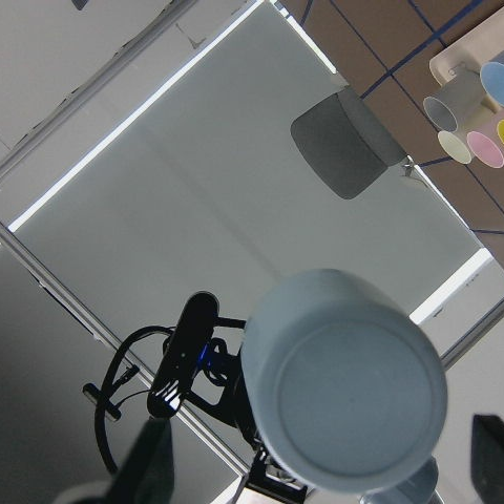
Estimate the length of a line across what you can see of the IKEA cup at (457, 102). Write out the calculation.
True span ≈ 6.7 cm
Opposite edges: (445, 85), (469, 117)
Span in the image = √((469 − 445)² + (117 − 85)²) = 40 px
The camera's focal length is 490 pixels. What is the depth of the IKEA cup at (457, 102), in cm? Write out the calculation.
Depth = focal length × true span / span in the image = 490 × 6.7 / 40 = 82.1 cm
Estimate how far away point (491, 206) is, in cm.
113.2
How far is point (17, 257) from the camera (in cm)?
122.1
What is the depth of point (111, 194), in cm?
212.9
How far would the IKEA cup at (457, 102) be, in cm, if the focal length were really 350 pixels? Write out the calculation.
Depth = focal length × true span / span in the image = 350 × 6.7 / 40 = 58.6 cm
